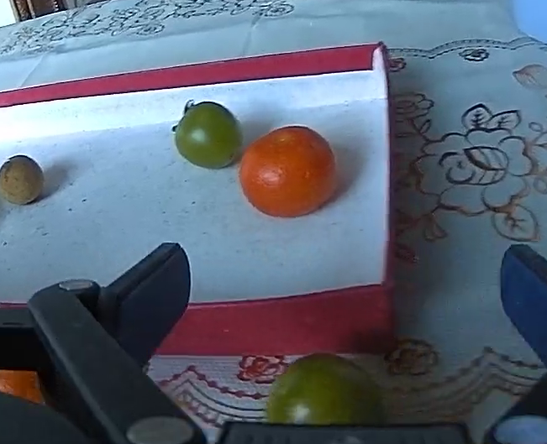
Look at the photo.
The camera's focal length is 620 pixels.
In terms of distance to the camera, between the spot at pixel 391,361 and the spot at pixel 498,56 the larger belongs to the spot at pixel 498,56.
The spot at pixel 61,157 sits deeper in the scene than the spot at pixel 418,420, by 18.6 centimeters.
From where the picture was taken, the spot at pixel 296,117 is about 34.9 centimeters away.
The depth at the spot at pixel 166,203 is 31.2 centimeters.
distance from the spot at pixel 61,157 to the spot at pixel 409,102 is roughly 21.4 centimeters
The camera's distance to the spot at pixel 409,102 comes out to 34.3 centimeters.
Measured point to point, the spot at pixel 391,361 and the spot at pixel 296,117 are 17.8 centimeters apart.
